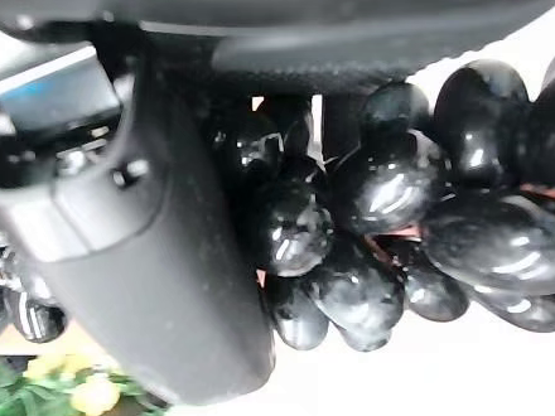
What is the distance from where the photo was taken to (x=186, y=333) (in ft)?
0.238

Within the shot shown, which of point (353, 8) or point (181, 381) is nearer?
point (353, 8)

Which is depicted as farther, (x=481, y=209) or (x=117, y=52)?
(x=481, y=209)

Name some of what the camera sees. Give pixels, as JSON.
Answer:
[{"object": "shiny black grapes", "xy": [439, 221]}]

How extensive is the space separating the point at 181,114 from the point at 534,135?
0.074m

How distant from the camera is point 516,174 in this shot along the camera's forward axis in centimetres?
9.0

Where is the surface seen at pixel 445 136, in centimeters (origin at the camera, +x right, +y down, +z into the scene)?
(3.6, -1.6, 8.8)

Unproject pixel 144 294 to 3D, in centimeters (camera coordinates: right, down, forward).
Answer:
(-2.3, 1.5, 6.3)

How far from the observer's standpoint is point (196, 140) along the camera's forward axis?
71 millimetres

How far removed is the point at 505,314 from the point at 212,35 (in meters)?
0.094

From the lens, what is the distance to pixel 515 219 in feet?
0.264

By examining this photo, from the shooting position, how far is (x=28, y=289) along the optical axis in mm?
91

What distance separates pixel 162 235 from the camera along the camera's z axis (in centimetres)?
5.8

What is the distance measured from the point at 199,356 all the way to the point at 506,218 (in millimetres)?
68

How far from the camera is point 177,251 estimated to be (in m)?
0.062

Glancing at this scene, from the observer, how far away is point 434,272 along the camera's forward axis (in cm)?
10.5
